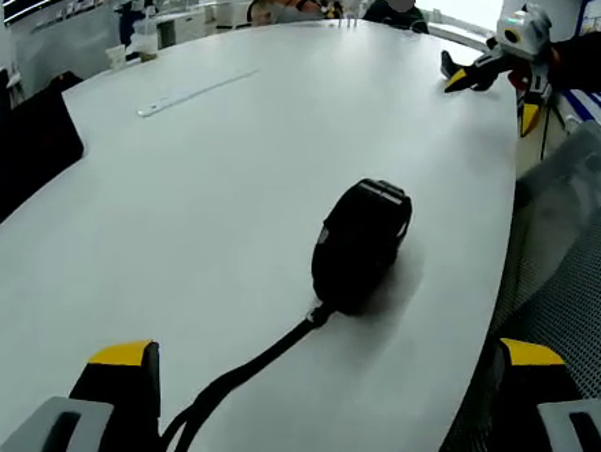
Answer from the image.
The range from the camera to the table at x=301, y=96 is 0.502 metres.
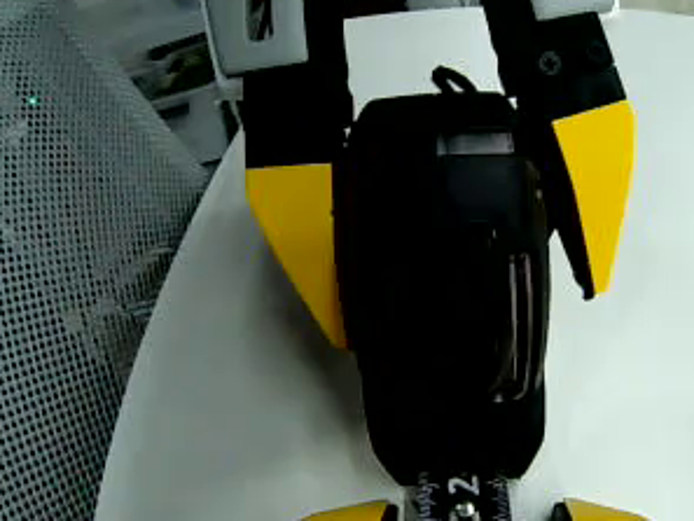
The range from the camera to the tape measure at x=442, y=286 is 0.099 metres.
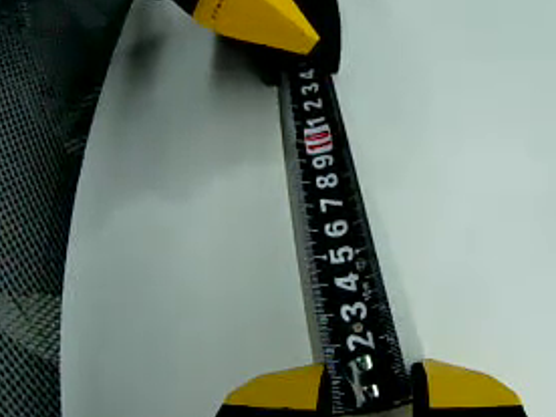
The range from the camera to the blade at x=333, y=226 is 0.140 metres.
